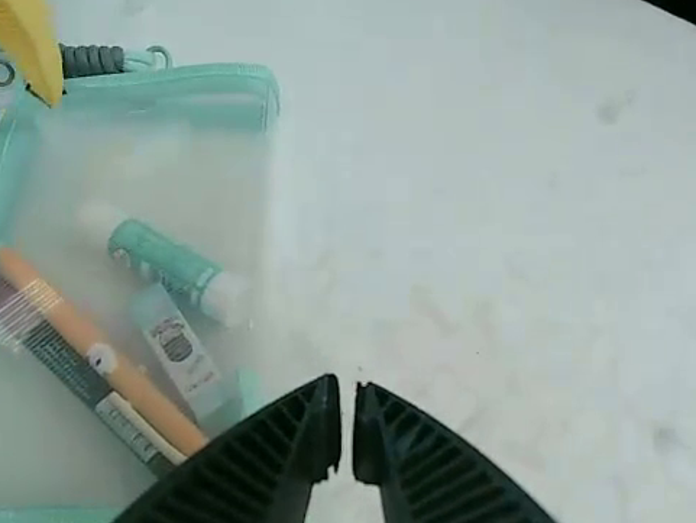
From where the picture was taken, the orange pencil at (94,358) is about 9.5 in away.
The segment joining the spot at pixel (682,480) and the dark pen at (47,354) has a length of 9.4 in.
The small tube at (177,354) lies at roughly 10.0 in from the camera.
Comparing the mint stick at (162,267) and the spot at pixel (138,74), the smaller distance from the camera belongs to the mint stick at (162,267).
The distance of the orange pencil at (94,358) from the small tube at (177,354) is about 1.2 in.
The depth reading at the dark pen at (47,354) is 9.8 in.
